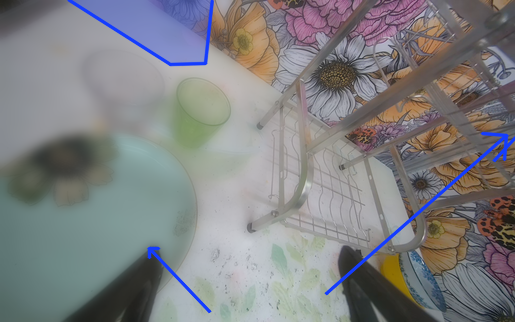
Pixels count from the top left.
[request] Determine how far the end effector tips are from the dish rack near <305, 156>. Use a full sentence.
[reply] Right now, the dish rack near <305, 156> is 17.5 cm from the gripper tips.
